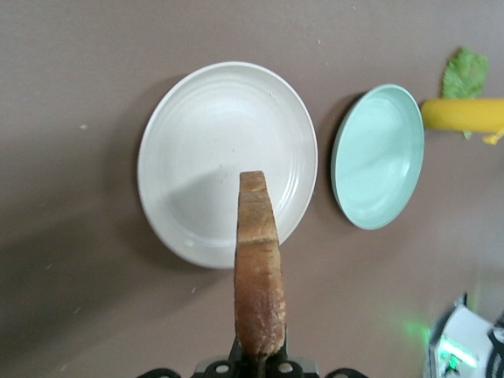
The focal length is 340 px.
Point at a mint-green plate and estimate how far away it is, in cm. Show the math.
Pixel: (378, 153)
Opposite edges: (363, 227), (392, 85)
Size in pixels = √((392 - 363)² + (227 - 85)²) = 145 px
Actual size ≈ 19.9 cm
Distance = focal length × actual size / size in pixels = 340 × 19.9 / 145 = 46.7 cm
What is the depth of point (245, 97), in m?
0.333
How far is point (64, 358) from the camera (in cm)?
29.4
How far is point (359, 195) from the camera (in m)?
0.492
